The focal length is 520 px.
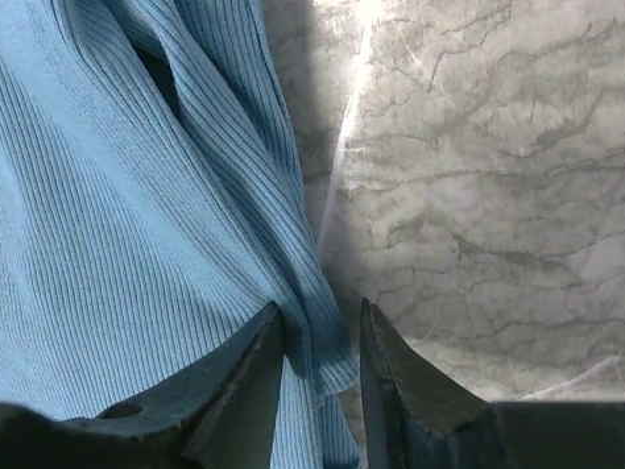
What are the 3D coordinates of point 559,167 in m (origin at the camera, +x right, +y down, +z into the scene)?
(0.056, -0.015, 0.115)

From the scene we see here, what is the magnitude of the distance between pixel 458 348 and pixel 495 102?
69 mm

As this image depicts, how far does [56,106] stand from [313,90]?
6.8cm

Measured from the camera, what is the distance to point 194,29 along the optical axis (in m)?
0.12

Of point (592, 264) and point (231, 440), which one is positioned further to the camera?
point (592, 264)

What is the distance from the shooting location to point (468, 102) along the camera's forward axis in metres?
0.12

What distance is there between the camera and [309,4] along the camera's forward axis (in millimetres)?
121

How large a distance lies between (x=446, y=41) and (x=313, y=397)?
4.01 inches

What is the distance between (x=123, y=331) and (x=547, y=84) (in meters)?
0.14

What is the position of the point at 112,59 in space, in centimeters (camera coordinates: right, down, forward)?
(-4.5, -4.0, 12.1)

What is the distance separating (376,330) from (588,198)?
0.06m

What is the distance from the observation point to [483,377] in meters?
0.14

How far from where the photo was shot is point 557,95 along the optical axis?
11.0 centimetres

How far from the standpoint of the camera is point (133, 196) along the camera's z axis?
144 mm

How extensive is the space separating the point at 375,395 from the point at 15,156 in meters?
0.12

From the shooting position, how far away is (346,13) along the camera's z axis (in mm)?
119

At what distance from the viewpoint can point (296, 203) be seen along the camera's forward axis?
5.26 inches

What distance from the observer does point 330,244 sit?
0.15m

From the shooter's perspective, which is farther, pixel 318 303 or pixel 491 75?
pixel 318 303

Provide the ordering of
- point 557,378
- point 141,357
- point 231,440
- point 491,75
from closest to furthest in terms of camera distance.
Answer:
1. point 231,440
2. point 491,75
3. point 557,378
4. point 141,357

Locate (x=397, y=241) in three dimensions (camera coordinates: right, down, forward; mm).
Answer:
(23, 2, 138)

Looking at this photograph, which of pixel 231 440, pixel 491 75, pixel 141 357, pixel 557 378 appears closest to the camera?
pixel 231 440

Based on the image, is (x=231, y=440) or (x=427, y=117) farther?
(x=427, y=117)
